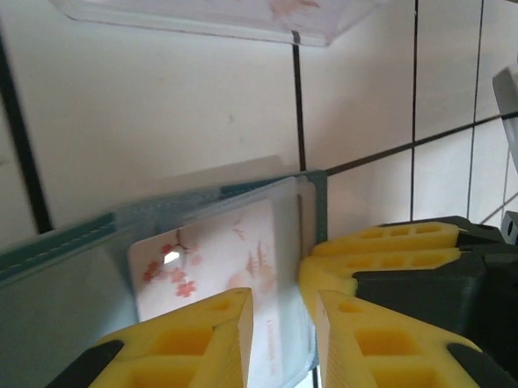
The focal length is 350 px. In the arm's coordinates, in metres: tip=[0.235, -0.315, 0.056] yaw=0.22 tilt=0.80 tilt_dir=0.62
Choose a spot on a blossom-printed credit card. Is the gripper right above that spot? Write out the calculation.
Blossom-printed credit card: at (185, 265)
Going straight down, the gripper lands at: (213, 265)
Gap right in the image ≈ -0.011 m
Gap up in the image ≈ 0.002 m
Image right, in the arm's axes = (cos(yaw), sin(yaw)) = (cos(0.22), sin(0.22)) = (0.976, 0.218)
Image up, in the arm's axes = (-sin(yaw), cos(yaw)) = (-0.218, 0.976)
Move = gap right × image right + gap up × image up = -0.011 × (0.976, 0.218) + 0.002 × (-0.218, 0.976) = (-0.011, 0.000) m
Goal = tip + move = (0.235, -0.315) + (-0.011, 0.000) = (0.224, -0.315) m
Distance to move = √((-0.011)² + 0.000²) = 0.011 m
Lined up (within 0.02 m)? 0.011 < 0.02, so yes
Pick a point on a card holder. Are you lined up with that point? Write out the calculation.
Card holder: at (65, 281)
Going straight down, the gripper lands at: (213, 265)
Gap right in the image ≈ -0.043 m
Gap up in the image ≈ 0.005 m (as if seen from straight overhead; perspective puts the point's pixel below the landing spot)
Image right, in the arm's axes = (cos(yaw), sin(yaw)) = (cos(0.22), sin(0.22)) = (0.976, 0.218)
Image up, in the arm's axes = (-sin(yaw), cos(yaw)) = (-0.218, 0.976)
Move = gap right × image right + gap up × image up = -0.043 × (0.976, 0.218) + 0.005 × (-0.218, 0.976) = (-0.043, -0.004) m
Goal = tip + move = (0.235, -0.315) + (-0.043, -0.004) = (0.192, -0.319) m
Distance to move = √((-0.043)² + (-0.004)²) = 0.043 m
Lined up (within 0.02 m)? 0.043 ≥ 0.02, so no
